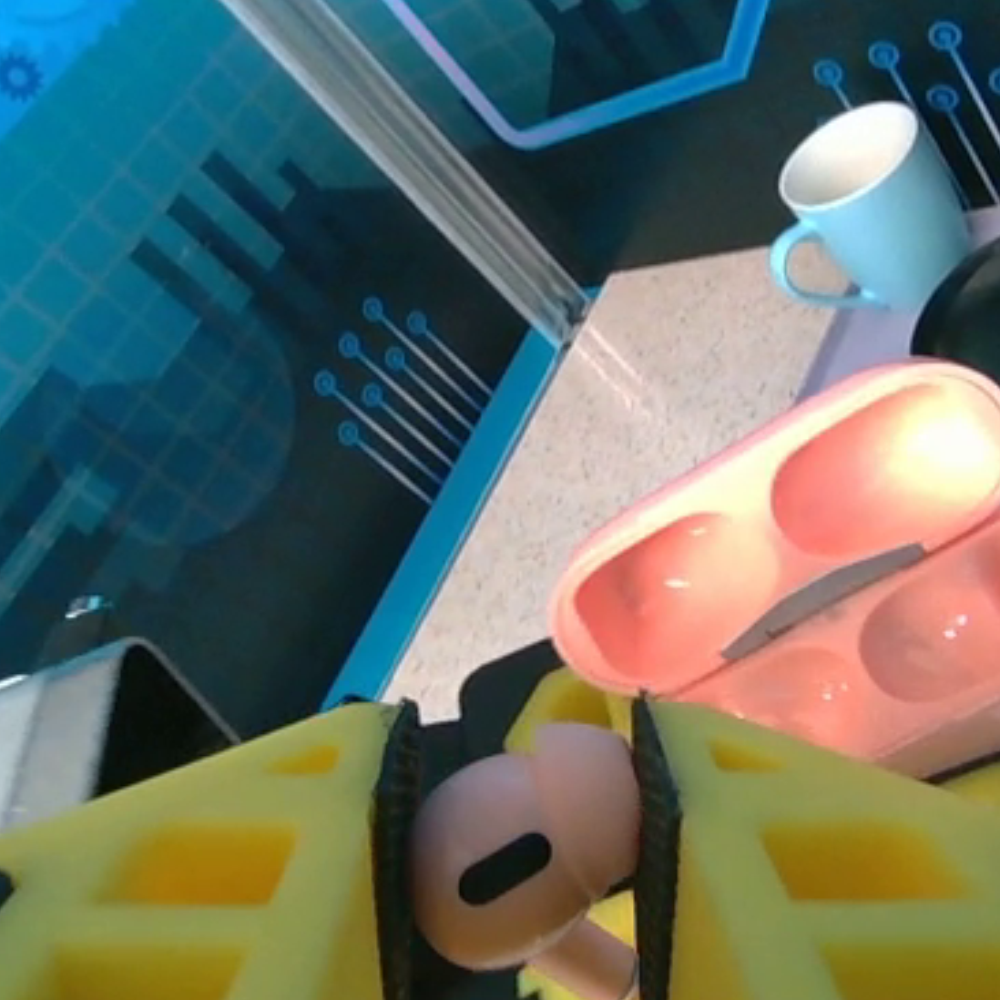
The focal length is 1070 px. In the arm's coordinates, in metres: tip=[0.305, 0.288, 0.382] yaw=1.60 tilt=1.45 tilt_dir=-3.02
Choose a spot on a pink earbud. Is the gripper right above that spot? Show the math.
Pink earbud: pixel (509, 818)
Where the gripper would land: (522, 760)
Error right in the image ~ 0.000 m
Error up in the image ~ -0.007 m
Image right, in the arm's axes = (cos(yaw), sin(yaw)) = (cos(1.60), sin(1.60)) = (-0.029, 1.000)
Image up, in the arm's axes = (-sin(yaw), cos(yaw)) = (-1.000, -0.029)
Move = error right * image right + error up * image up = 0.000 * (-0.029, 1.000) + (-0.007) * (-1.000, -0.029) = (0.007, 0.000) m
Goal = tip + move = (0.305, 0.288) + (0.007, 0.000) = (0.312, 0.288) m
Distance to move = sqrt(0.007**2 + 0.000**2) = 0.007 m
Lined up (within 0.02 m)? 0.007 < 0.02, so yes
